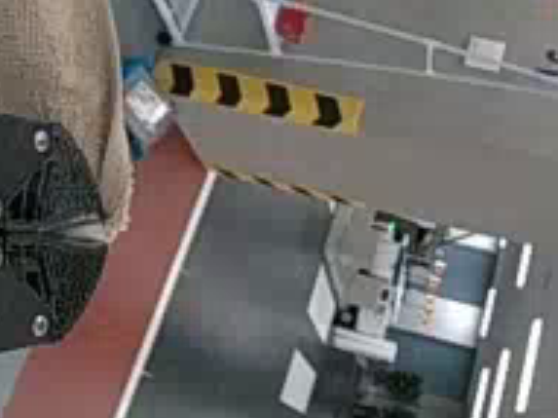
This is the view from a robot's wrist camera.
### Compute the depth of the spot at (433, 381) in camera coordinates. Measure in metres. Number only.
13.51

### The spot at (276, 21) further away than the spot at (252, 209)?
no

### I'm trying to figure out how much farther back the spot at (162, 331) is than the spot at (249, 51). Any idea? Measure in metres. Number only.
0.85

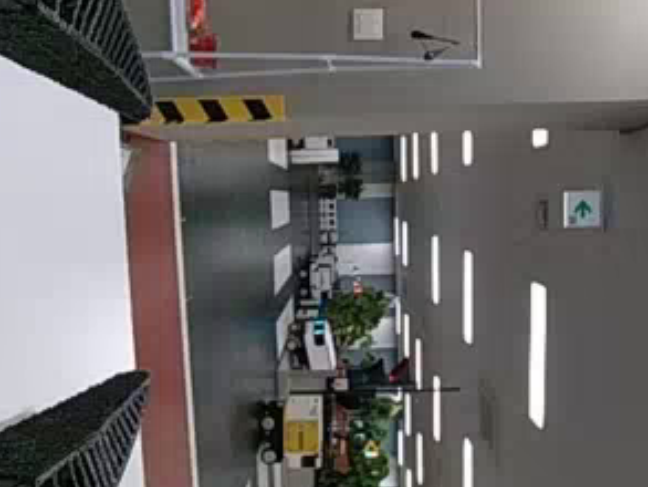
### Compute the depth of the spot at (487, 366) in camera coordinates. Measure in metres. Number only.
5.68

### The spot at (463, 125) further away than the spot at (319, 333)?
no

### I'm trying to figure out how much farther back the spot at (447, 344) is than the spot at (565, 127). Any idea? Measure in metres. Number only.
5.41

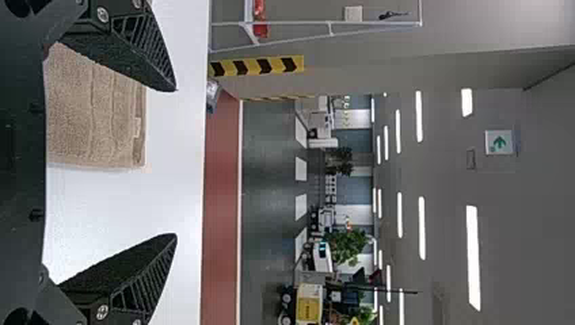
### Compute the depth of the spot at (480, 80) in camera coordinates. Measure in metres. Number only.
2.43

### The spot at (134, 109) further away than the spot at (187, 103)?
no

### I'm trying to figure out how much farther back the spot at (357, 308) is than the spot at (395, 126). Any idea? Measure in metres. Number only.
2.02

